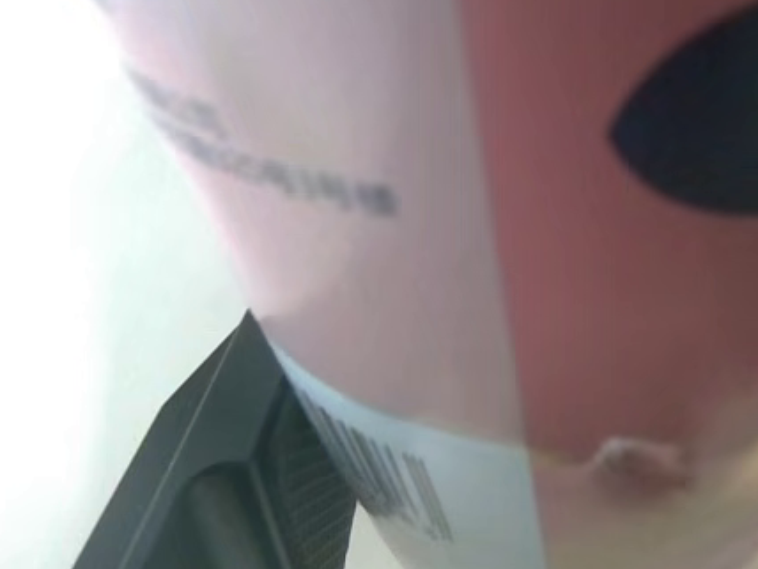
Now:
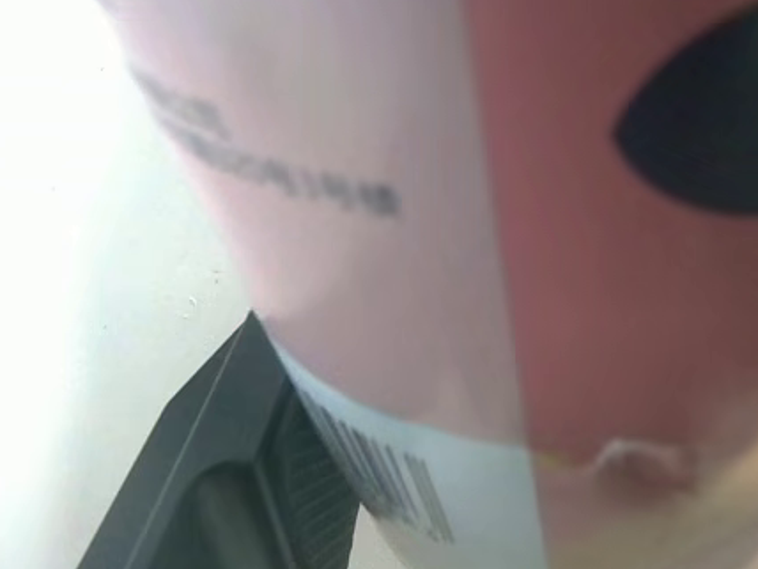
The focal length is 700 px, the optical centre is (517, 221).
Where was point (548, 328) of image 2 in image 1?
moved
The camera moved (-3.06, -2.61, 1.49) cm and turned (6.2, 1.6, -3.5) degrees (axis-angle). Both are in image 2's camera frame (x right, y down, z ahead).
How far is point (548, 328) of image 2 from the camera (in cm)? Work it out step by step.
In image 1: it moved, so can't triangulate
Estimated depth ≈ 5.1 cm
